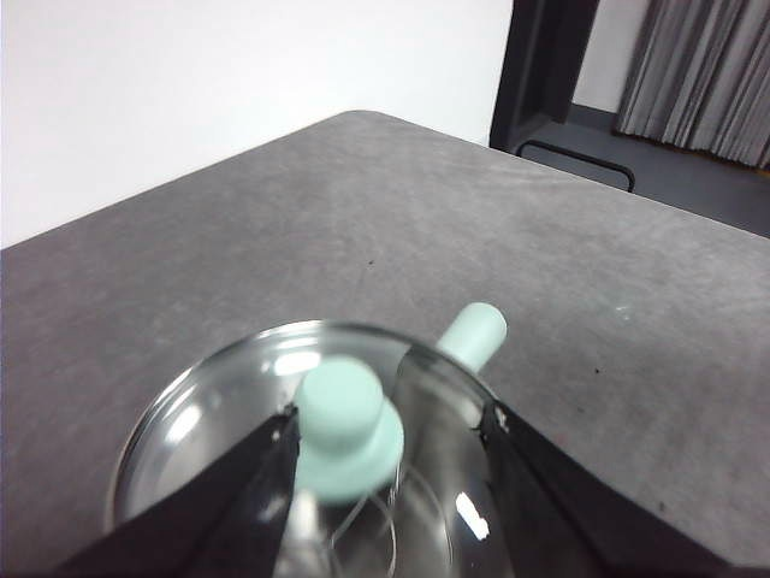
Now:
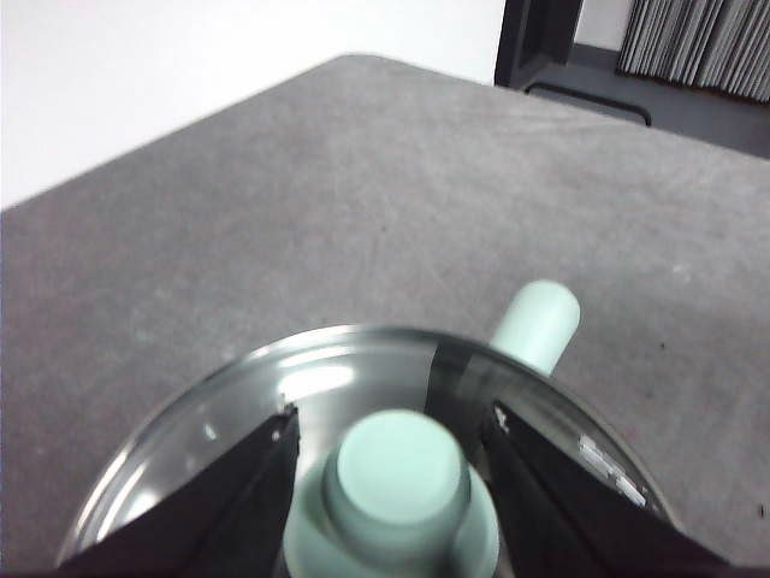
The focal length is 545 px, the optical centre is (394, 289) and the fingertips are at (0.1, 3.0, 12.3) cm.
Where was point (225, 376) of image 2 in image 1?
[229, 352]
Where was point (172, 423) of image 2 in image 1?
[186, 384]
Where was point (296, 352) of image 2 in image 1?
[287, 342]
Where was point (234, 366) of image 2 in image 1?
[236, 346]
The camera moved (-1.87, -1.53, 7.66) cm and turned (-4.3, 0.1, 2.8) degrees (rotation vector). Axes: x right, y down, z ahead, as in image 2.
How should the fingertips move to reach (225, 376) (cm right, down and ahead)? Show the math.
Same point in image 1: (229, 352)
Lens distortion: small
Without the rotation = (229, 352) rotated by (4.3, -0.1, -2.8) degrees = (231, 319)
Parallax in y = 319 - 376 = -57 px
Pixels from centre = 319 - 289 = 30 px
Depth = (focal length · move down - pixels from centre · move ahead) / parallax = (545 · (-1.53) - 30 · 7.66) / (-57) = (-833.85 - 229.8) / (-57) = -1063.65 / (-57) = 18.7 cm
Right of the camera = (x - centre x) · depth / focal length = (225 - 394) · 18.7 / 545 = -5.8 cm
Down from the camera = (y - centre y) · depth / focal length = (376 - 289) · 18.7 / 545 = 3.0 cm
Offset = (right, down, depth) - fingertips = (-5.8, 3.0, 18.7) - (0.1, 3.0, 12.3) = (-5.9, 0.0, 6.4) cm
Between the fingers? no
